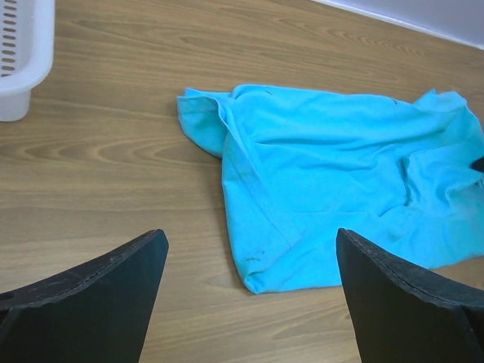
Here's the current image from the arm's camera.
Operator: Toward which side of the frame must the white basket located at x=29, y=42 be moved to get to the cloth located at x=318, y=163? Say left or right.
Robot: right
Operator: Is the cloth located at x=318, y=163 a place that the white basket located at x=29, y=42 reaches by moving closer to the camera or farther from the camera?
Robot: farther
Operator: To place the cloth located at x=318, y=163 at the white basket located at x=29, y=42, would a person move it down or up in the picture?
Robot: up
